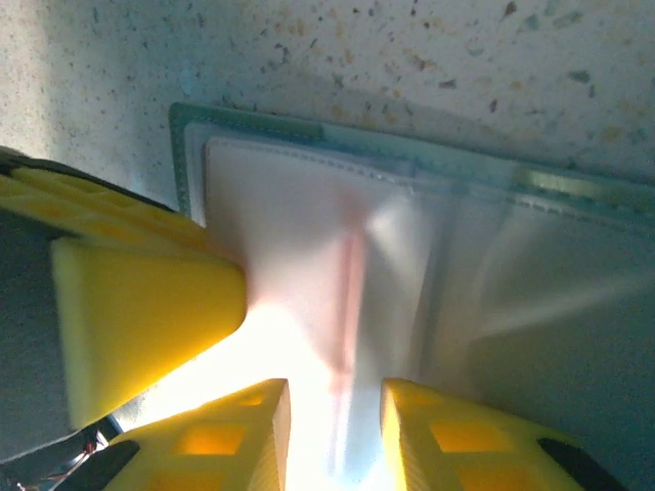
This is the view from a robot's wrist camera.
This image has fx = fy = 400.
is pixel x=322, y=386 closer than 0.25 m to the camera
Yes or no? Yes
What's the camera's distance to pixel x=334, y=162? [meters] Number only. 0.086
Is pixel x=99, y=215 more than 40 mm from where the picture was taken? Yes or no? Yes
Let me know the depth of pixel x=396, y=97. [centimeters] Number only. 7.9
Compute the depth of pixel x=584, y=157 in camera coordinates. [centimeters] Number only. 6.1
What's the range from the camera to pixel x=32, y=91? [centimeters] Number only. 23.1
